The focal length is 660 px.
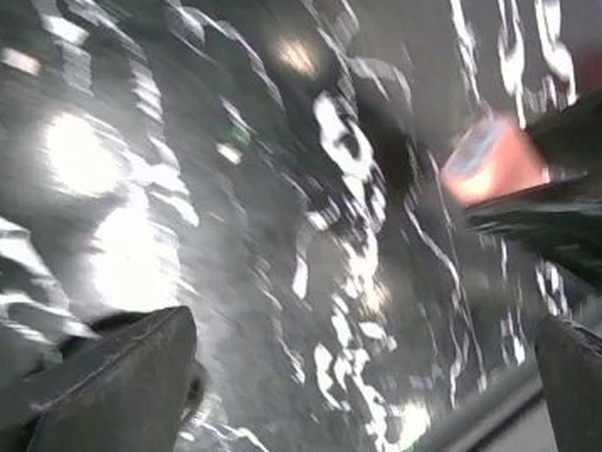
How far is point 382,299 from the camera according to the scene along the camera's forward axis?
35.8 cm

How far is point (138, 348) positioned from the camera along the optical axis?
116mm

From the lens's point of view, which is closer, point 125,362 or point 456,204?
point 125,362

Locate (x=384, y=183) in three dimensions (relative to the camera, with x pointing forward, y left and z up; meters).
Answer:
(0.350, -0.045, 0.022)

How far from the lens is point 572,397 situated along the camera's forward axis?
0.115m

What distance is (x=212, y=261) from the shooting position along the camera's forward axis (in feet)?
1.008

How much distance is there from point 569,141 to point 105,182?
0.212 metres

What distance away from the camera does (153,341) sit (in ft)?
0.400

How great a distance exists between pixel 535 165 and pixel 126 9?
0.662 feet

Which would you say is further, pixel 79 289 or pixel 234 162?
pixel 234 162

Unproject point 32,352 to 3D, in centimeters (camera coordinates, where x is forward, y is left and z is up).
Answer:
(27.3, 10.6, -5.1)

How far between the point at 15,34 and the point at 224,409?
0.184 meters

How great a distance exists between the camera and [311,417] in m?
0.344

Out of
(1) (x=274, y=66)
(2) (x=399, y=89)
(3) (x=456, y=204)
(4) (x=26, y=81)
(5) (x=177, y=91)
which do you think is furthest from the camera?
(3) (x=456, y=204)

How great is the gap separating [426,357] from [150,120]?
0.672 ft

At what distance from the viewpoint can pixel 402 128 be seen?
1.153ft

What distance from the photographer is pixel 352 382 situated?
13.94 inches

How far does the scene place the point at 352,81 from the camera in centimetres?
33.2

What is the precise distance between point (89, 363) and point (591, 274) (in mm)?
249

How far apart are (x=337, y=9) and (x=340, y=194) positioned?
0.091 m

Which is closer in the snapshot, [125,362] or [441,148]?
[125,362]

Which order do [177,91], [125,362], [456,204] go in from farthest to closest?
[456,204] > [177,91] > [125,362]

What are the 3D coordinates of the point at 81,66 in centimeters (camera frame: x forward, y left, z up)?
(27.1, 8.6, 6.3)
